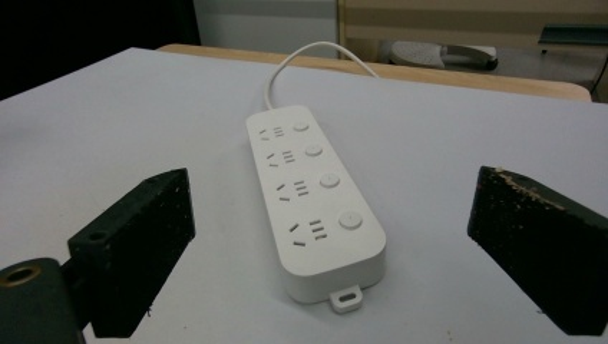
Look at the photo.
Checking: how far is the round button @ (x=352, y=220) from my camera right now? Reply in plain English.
The range from the camera to the round button @ (x=352, y=220) is 8 in.
